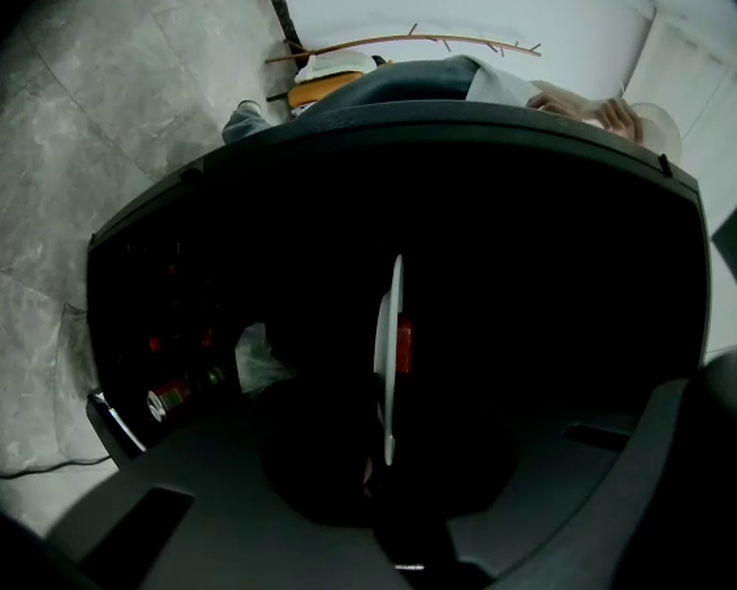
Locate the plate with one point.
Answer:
[388,340]

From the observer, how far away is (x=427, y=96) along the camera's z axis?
0.808 feet

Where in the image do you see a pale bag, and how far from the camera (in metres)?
[255, 358], 0.331 metres

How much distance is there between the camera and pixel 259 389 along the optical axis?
0.323 meters

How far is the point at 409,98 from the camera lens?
25.7 cm

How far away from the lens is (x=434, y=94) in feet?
0.784
